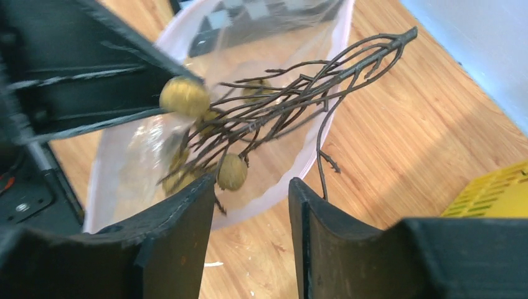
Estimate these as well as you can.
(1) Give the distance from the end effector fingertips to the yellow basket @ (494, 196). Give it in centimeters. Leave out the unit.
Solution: 37.1
